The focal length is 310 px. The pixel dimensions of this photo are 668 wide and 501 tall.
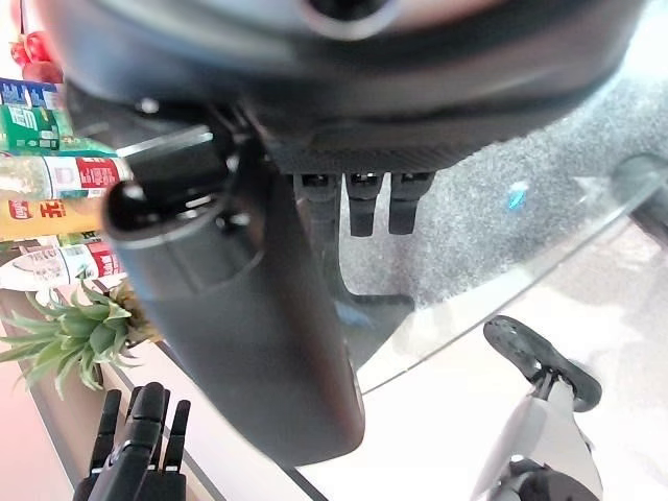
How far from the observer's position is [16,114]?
0.38 m

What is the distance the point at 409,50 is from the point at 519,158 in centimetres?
54.2

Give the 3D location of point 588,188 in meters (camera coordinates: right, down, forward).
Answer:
(0.374, -0.106, 0.457)

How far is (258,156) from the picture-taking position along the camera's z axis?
5.5 centimetres

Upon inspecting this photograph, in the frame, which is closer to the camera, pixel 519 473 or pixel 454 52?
pixel 454 52

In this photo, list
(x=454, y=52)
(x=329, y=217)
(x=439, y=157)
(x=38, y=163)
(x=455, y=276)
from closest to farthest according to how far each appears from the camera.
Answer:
1. (x=454, y=52)
2. (x=439, y=157)
3. (x=329, y=217)
4. (x=38, y=163)
5. (x=455, y=276)

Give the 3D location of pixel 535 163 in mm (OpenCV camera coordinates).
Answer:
(312, -149, 479)

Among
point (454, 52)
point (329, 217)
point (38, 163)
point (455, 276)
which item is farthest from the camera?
point (455, 276)

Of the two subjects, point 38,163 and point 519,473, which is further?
point 38,163

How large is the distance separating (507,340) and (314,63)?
0.62m

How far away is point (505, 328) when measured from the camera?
562 mm

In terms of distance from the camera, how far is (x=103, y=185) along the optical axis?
42.5 cm

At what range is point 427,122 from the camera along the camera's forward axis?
0.175 ft

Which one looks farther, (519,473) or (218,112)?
(519,473)

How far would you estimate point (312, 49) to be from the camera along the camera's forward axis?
4.2cm

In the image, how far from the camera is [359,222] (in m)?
0.17

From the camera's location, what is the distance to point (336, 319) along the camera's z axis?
78 mm

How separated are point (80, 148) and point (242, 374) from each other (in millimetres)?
506

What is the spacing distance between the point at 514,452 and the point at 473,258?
1.076ft

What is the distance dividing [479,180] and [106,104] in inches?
22.03

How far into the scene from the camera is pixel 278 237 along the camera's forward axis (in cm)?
5.5

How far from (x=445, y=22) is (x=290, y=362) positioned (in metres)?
0.06

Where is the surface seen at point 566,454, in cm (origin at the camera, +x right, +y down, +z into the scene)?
(23.4, 19.3, 31.0)
